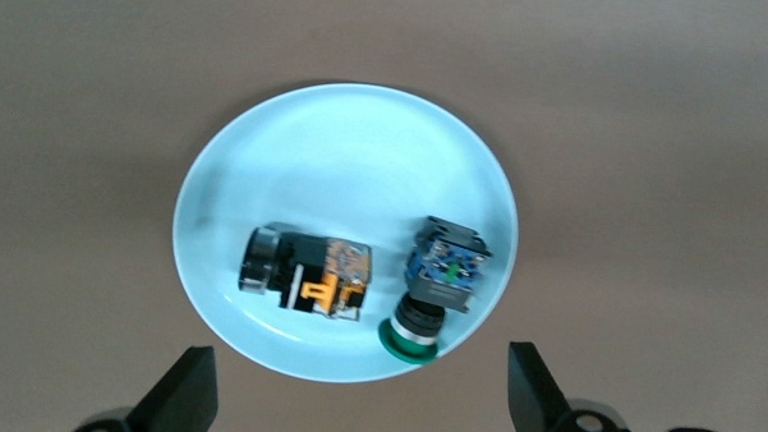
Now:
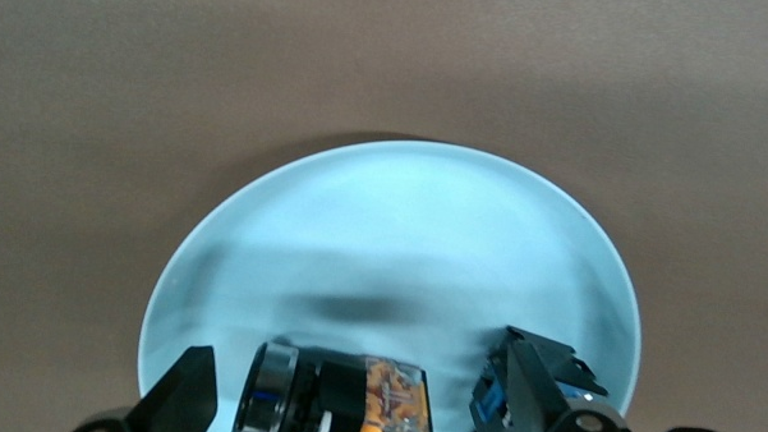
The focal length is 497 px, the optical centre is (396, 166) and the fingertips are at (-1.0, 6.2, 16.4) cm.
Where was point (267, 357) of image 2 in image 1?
[258, 235]
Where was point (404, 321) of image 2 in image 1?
[355, 213]
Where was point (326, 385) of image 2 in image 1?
[299, 251]
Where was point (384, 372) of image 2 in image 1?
[341, 247]
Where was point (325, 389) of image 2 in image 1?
[298, 253]
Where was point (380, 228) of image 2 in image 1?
[334, 147]
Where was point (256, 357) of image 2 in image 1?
[251, 236]
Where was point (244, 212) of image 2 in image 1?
[238, 138]
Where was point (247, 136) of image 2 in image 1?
[237, 83]
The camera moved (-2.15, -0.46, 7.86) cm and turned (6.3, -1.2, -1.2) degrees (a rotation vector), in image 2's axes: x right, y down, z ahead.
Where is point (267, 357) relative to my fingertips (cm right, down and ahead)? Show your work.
Same point in image 1: (258, 235)
Lens distortion: small
Corrected for the turn = (258, 235) rotated by (-6.3, 1.2, 1.2) degrees = (264, 288)
Shift in y = 288 - 357 = -69 px
Pixels from centre = 288 - 166 = 122 px
Depth = (focal length · move down - pixels from centre · move ahead) / shift = (497 · (-0.46) - 122 · 7.86) / (-69) = (-228.62 - 958.92) / (-69) = -1187.54 / (-69) = 17.2 cm
Right of the camera = (x - centre x) · depth / focal length = (267 - 396) · 17.2 / 497 = -4.5 cm
Down from the camera = (y - centre y) · depth / focal length = (357 - 166) · 17.2 / 497 = 6.6 cm
Offset = (right, down, depth) - fingertips = (-4.5, 6.6, 17.2) - (-1.0, 6.2, 16.4) = (-3.5, 0.4, 0.8) cm
Between the fingers? maybe
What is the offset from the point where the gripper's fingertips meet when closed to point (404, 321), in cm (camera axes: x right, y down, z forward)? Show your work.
Same point in image 1: (355, 213)
Lens distortion: small
Corrected for the turn = (355, 213) rotated by (-6.3, 1.2, 1.2) degrees = (363, 268)
Shift in y = 268 - 321 = -53 px
Pixels from centre = 268 - 166 = 102 px
Depth = (focal length · move down - pixels from centre · move ahead) / shift = (497 · (-0.46) - 102 · 7.86) / (-53) = (-228.62 - 801.72) / (-53) = -1030.34 / (-53) = 19.4 cm
Right of the camera = (x - centre x) · depth / focal length = (404 - 396) · 19.4 / 497 = 0.3 cm
Down from the camera = (y - centre y) · depth / focal length = (321 - 166) · 19.4 / 497 = 6.1 cm
Offset = (right, down, depth) - fingertips = (0.3, 6.1, 19.4) - (-1.0, 6.2, 16.4) = (1.3, -0.1, 3.0) cm
Between the fingers? no
